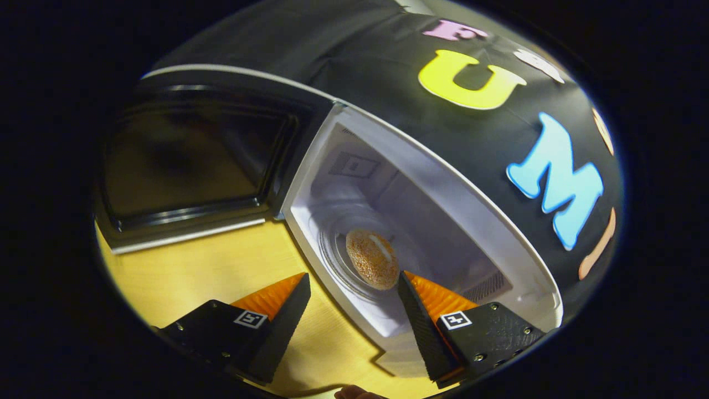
What's the as-the-crow-flies distance from the spot at (380, 72) to the spot at (454, 105)? Measure in cm. Answer: 36.9 cm.
What's the as-the-crow-flies distance from the spot at (326, 302) to the spot at (476, 177)? Measure in cm. Answer: 57.5 cm.
What's the as-the-crow-flies distance from the spot at (282, 205) to the spot at (386, 76)? Measure in cm. Answer: 72.4 cm.
